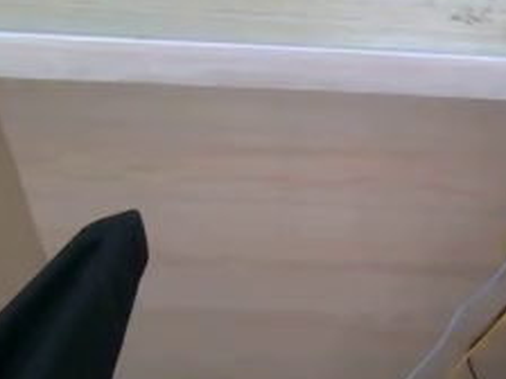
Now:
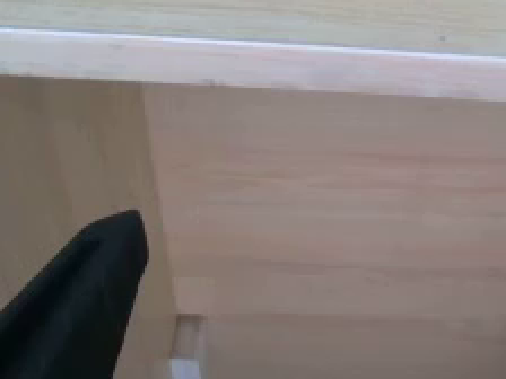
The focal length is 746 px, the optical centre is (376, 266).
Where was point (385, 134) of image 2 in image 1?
[239, 125]
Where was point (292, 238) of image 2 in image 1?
[165, 231]
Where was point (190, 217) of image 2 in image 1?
[58, 211]
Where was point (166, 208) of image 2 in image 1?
[32, 204]
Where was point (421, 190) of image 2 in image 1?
[286, 182]
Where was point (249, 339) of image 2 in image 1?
[139, 334]
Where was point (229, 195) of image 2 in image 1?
[93, 188]
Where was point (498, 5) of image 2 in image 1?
out of view
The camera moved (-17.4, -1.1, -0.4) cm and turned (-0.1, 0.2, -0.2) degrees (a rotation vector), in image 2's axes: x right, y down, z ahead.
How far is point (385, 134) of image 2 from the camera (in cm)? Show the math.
Same point in image 1: (239, 125)
Lens distortion: small
Corrected for the turn = (239, 125) rotated by (0.1, -0.2, 0.2) degrees = (237, 123)
Parallax in x = 237 - 385 = -148 px
Pixels from centre = 237 - 376 = -139 px
Depth = (focal length × move right - pixels from centre × move ahead) / parallax = (746 × (-17.4) - (-139) × (-0.4)) / (-148) = (-12980.4 - 55.6) / (-148) = -13036 / (-148) = 88.1 cm
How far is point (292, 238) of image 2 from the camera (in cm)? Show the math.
Same point in image 1: (165, 231)
Lens distortion: small
Corrected for the turn = (165, 231) rotated by (0.1, -0.2, 0.2) degrees = (162, 229)
Parallax in x = 162 - 292 = -130 px
Pixels from centre = 162 - 376 = -214 px
Depth = (focal length × move right - pixels from centre × move ahead) / parallax = (746 × (-17.4) - (-214) × (-0.4)) / (-130) = (-12980.4 - 85.6) / (-130) = -13066 / (-130) = 100.5 cm
